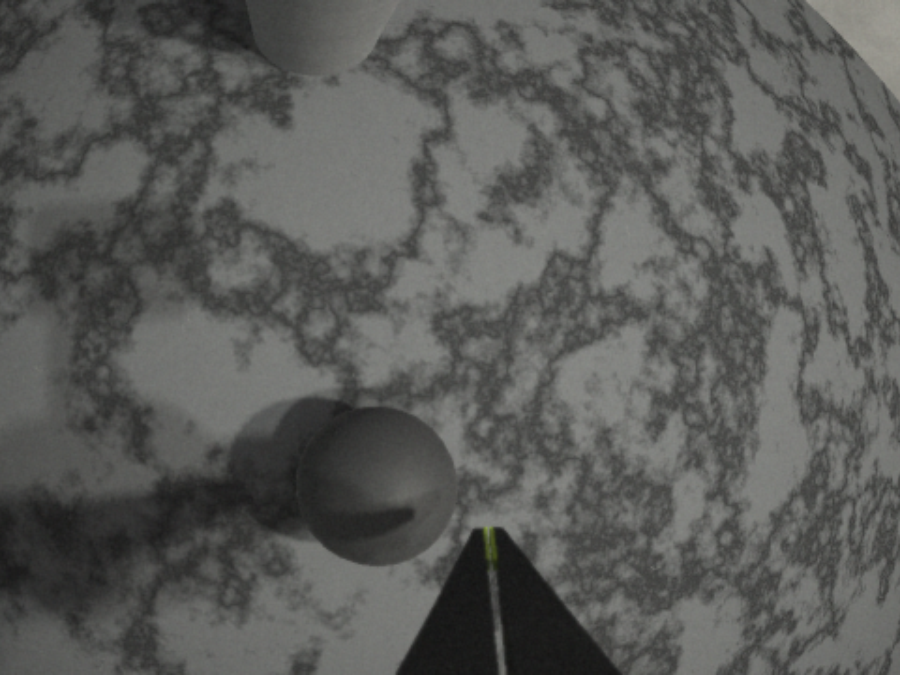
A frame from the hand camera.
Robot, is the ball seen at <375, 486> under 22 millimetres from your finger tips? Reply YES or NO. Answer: NO
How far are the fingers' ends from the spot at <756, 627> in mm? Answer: approximately 261 millimetres
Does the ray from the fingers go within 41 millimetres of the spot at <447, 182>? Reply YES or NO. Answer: NO
